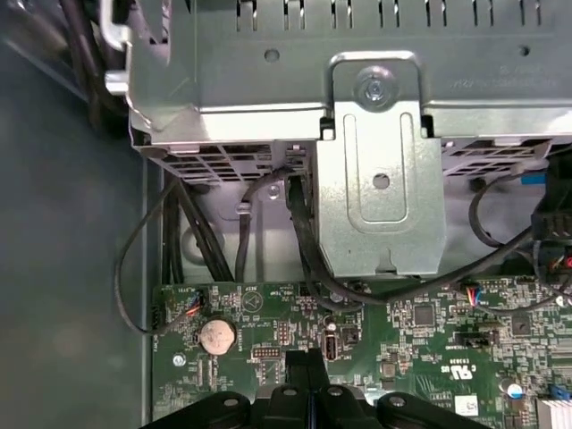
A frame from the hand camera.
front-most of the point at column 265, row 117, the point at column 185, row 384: The point at column 265, row 117.
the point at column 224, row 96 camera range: 138 mm.
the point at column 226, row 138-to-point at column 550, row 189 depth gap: 25 mm.
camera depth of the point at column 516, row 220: 230 mm.
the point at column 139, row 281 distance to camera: 201 mm.
